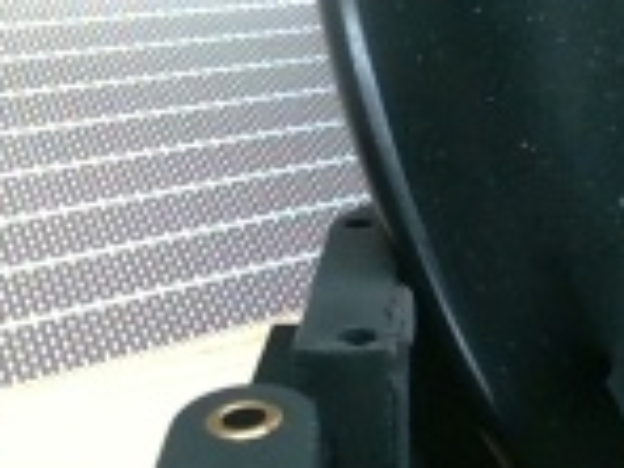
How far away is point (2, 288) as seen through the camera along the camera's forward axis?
0.173m

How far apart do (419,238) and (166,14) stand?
16.6 cm

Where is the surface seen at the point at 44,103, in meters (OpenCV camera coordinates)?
(-0.057, -0.029, 0.209)

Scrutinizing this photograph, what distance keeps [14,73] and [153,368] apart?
86mm

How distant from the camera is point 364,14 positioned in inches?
3.76

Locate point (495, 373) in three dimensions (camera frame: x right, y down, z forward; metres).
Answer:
(0.019, 0.014, 0.091)

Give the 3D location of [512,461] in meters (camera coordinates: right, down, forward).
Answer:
(0.020, 0.022, 0.087)

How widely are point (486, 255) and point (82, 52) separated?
0.151 meters

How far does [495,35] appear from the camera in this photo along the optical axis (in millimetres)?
115

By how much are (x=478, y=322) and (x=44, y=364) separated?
95 mm

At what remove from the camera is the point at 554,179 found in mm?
116

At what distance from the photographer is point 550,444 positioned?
91 mm

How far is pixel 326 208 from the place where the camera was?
0.200 meters

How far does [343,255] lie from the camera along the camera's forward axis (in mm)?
93

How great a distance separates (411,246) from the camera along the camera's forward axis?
0.299 feet

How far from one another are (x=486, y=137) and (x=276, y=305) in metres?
0.081

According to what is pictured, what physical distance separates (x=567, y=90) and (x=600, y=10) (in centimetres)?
2.0

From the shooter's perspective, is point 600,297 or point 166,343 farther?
point 166,343

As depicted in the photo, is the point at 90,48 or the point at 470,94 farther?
the point at 90,48

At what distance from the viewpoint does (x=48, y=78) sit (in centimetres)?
21.5

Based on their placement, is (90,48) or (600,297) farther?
(90,48)

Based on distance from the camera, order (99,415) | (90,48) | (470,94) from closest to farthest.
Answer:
(470,94)
(99,415)
(90,48)

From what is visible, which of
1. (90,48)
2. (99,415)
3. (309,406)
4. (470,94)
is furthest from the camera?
(90,48)
